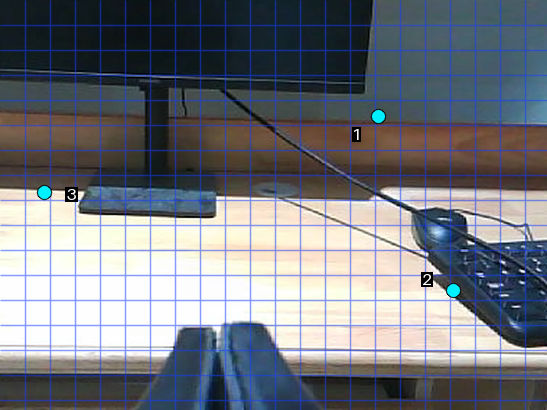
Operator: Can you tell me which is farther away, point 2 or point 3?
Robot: point 3
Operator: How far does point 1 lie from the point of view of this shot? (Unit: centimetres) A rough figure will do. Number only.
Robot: 118
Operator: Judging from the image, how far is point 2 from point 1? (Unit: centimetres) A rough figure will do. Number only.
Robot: 47
